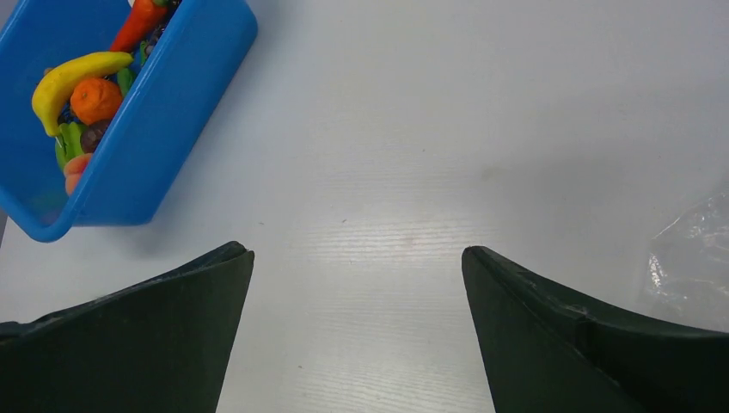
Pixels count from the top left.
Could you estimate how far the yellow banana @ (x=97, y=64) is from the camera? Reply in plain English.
534 mm from the camera.

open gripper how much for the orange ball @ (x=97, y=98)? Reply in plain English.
Roughly 69 mm.

